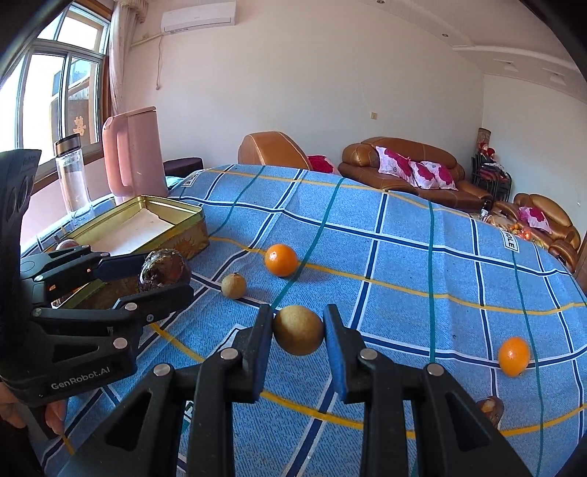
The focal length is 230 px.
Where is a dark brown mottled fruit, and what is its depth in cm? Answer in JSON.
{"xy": [164, 267], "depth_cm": 12.9}
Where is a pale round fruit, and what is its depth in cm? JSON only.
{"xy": [298, 330], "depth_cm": 10.5}
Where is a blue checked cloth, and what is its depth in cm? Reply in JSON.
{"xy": [429, 282], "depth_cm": 23.3}
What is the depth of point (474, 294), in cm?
20.9
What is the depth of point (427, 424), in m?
0.045
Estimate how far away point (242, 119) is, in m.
2.050
